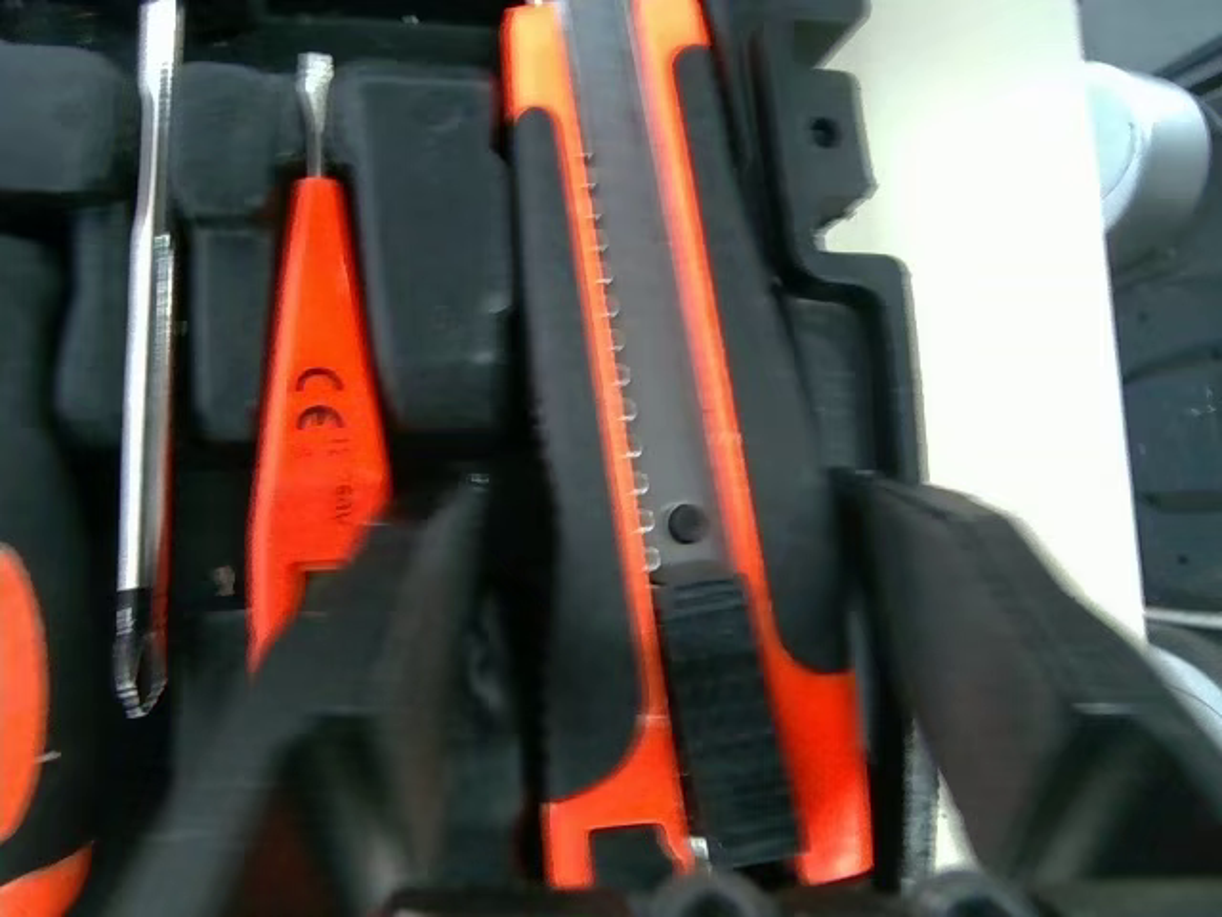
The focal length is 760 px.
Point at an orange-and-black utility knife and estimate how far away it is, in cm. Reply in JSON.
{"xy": [701, 740], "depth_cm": 8.9}
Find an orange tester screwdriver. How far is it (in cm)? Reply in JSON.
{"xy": [325, 469], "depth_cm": 9.5}
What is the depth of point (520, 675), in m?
0.098
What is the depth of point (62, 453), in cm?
9.2
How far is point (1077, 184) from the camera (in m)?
0.152
